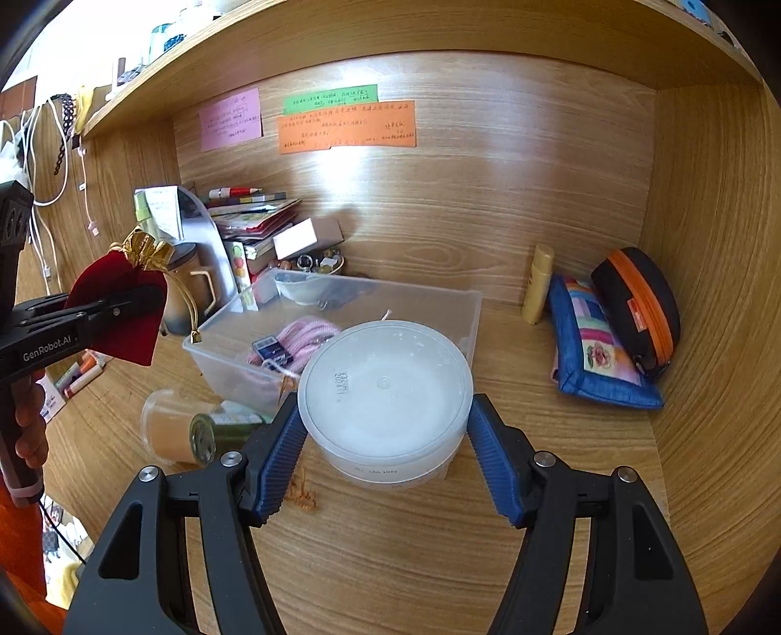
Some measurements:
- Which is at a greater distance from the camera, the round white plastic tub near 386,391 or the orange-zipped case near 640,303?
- the orange-zipped case
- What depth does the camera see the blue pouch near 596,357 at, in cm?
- about 21cm
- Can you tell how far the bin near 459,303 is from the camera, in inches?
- about 11in
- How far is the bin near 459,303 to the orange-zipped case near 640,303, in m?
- about 0.17m
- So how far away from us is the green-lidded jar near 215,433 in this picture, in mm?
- about 151mm
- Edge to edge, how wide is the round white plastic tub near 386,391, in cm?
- about 6cm
